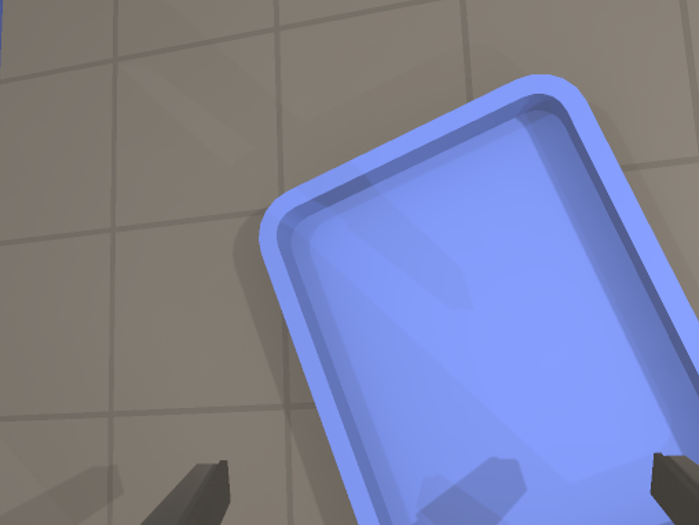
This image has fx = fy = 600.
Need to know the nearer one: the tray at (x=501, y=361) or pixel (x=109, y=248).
The tray at (x=501, y=361)

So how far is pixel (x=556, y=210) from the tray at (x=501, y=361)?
About 41 mm

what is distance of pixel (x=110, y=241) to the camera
About 191 mm

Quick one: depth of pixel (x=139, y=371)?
About 180 mm

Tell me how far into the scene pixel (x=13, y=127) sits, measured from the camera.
About 210 mm

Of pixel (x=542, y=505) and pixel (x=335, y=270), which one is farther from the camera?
Pixel (x=335, y=270)

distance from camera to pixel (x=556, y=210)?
About 149 mm

